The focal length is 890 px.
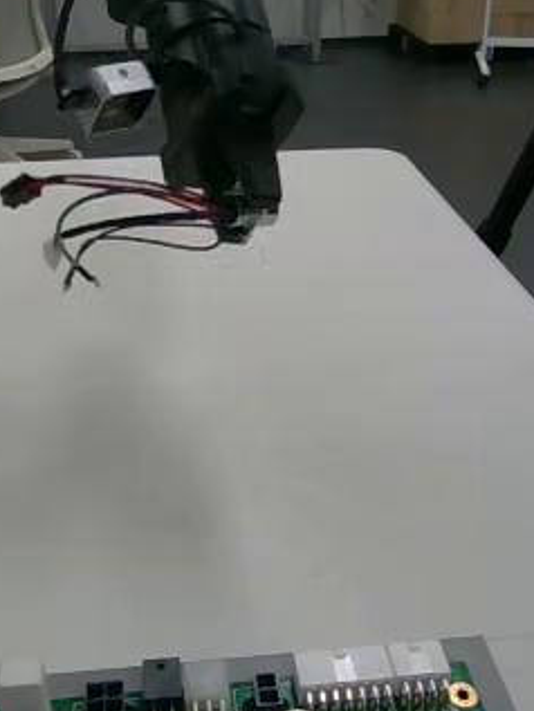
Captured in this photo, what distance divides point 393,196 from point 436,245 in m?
0.150

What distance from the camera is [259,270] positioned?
913mm

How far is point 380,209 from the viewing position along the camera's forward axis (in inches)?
41.81

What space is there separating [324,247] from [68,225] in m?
0.297

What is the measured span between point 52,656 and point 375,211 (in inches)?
27.74

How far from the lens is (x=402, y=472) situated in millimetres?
630

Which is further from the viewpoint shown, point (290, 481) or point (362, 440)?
point (362, 440)

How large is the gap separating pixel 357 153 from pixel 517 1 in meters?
3.647

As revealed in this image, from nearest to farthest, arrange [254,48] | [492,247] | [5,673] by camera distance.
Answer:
[5,673]
[254,48]
[492,247]

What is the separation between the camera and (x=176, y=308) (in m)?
0.836

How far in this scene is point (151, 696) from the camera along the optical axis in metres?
0.281

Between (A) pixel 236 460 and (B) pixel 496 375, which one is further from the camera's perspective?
(B) pixel 496 375

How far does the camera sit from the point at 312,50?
4.770 meters

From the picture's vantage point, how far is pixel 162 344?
780mm

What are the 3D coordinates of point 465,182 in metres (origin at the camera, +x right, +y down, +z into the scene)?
(0.716, -0.630, 3.184)

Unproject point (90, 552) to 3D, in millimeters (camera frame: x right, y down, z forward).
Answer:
(-109, 121, 554)

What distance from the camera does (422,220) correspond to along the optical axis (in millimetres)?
1034

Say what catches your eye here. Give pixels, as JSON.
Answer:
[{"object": "plug", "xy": [16, 189]}, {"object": "wires", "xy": [126, 216]}]
